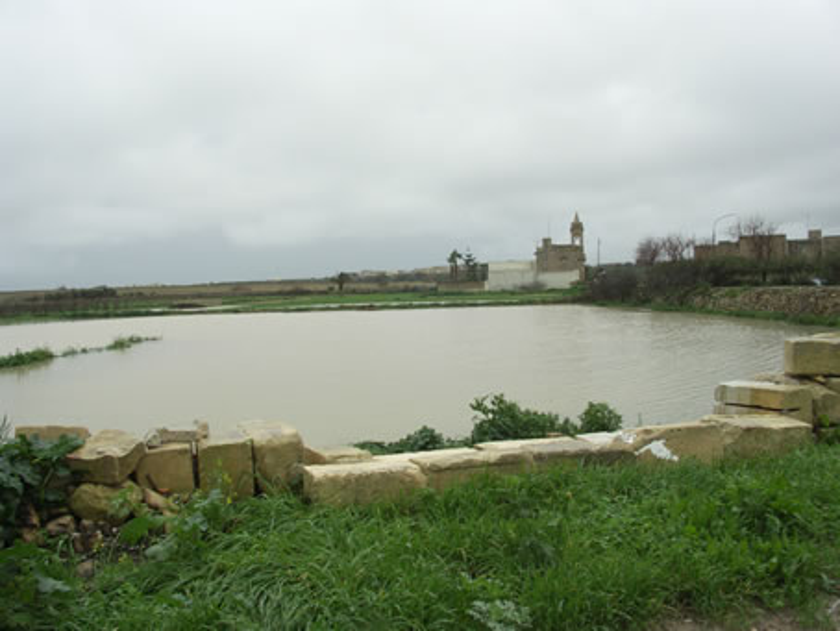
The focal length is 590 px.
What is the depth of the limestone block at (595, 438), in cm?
514.5
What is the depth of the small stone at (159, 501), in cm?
346.9
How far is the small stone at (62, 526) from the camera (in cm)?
320.3
